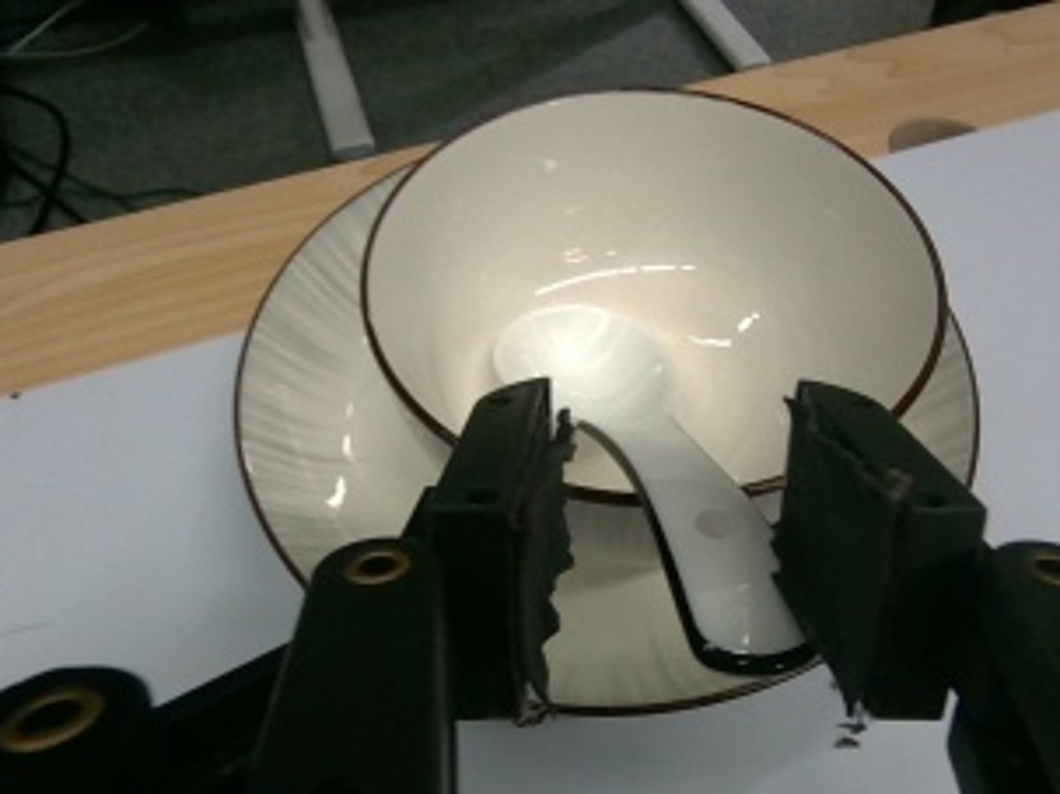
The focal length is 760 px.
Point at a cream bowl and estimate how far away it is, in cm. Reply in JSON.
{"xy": [648, 204], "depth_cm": 19.3}
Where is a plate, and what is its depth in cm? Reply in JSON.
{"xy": [341, 456], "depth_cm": 18.7}
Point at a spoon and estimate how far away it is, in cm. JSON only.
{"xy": [578, 344], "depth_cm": 19.2}
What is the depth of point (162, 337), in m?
0.26
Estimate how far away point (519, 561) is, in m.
0.08
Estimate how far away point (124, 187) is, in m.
1.24
